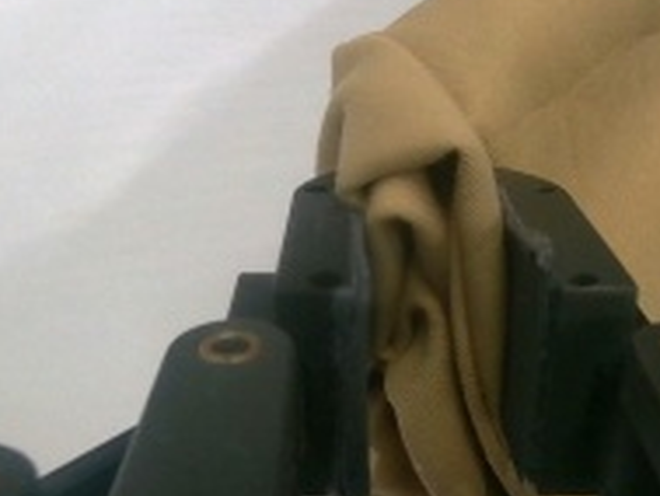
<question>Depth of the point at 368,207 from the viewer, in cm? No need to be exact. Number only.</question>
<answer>10</answer>
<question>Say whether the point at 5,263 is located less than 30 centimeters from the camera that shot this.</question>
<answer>Yes.</answer>
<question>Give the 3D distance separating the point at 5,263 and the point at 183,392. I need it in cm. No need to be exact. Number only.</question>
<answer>10</answer>
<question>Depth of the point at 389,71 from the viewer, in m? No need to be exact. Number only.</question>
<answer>0.10</answer>
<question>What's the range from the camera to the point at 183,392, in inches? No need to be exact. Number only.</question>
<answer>3</answer>
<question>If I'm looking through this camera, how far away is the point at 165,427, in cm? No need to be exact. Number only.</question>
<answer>7</answer>
